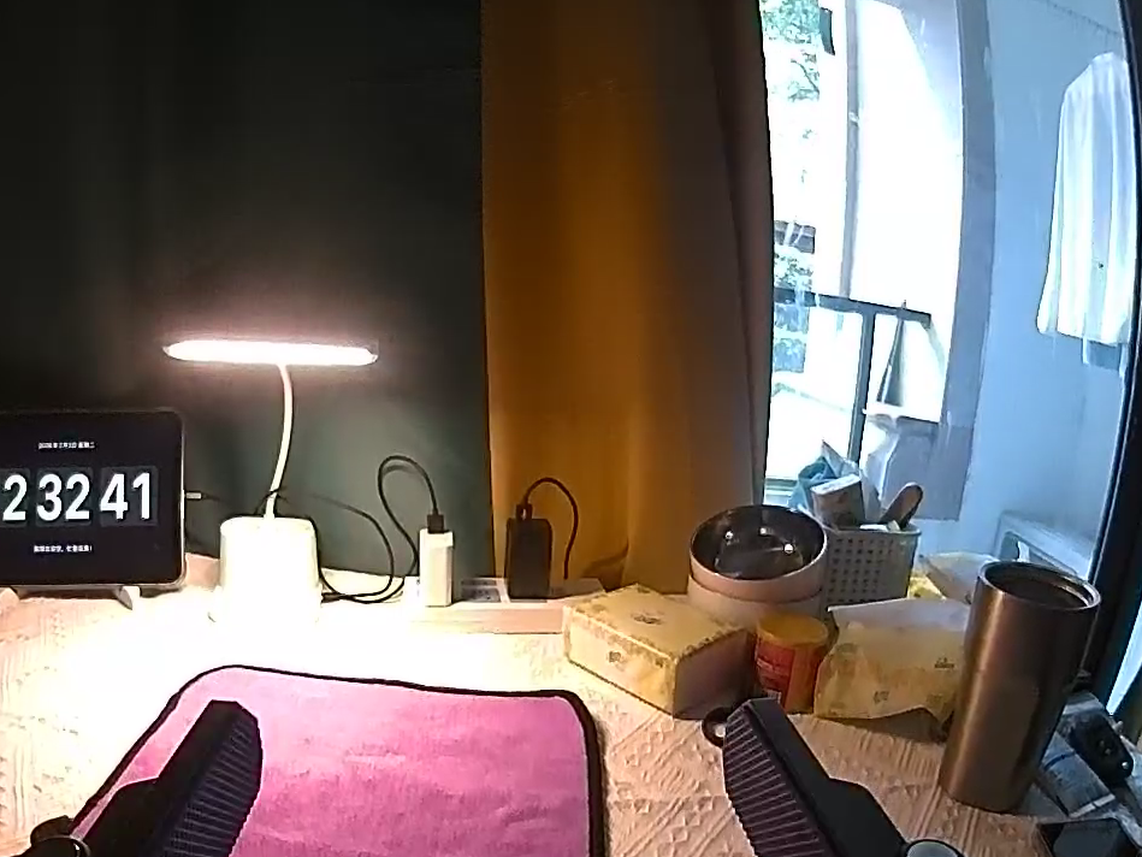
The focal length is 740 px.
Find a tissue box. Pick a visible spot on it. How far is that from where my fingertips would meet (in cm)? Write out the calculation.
Where the fingertips would meet: pixel (498, 709), depth: about 12.9 cm
Tissue box: pixel (685, 662), depth: about 51.9 cm
Forward = object depth - fingertip depth = 51.9 - 12.9 = 39.0 cm
Right of the fingertips: about 13.9 cm
Down from the fingertips: about 7.8 cm
Distance = sqrt(forward^2 + right^2 + down^2) = sqrt(39.0^2 + 13.9^2 + 7.8^2) = 42.1 cm
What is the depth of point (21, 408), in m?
0.687
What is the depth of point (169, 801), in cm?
8.3
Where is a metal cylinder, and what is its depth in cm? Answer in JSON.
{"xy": [1027, 640], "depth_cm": 35.3}
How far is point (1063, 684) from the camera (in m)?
0.345
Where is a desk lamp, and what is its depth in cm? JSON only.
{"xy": [271, 569], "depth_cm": 66.6}
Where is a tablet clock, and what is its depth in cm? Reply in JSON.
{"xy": [64, 498], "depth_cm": 64.4}
